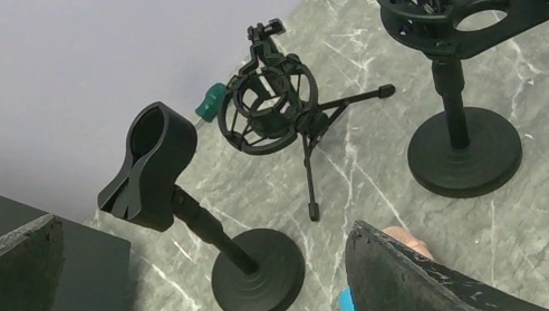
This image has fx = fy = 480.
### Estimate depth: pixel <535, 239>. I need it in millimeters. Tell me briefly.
In camera coordinates, pixel <535, 239> has a depth of 460 mm.

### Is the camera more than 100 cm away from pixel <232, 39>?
No

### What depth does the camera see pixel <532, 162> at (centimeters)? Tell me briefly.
Looking through the camera, pixel <532, 162> is about 50.3 cm away.

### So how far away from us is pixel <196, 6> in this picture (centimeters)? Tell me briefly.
From the viewpoint of this photo, pixel <196, 6> is 69.4 cm away.

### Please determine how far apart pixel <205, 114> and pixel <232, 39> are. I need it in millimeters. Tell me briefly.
The distance from pixel <205, 114> to pixel <232, 39> is 131 mm.

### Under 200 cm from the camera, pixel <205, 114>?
Yes

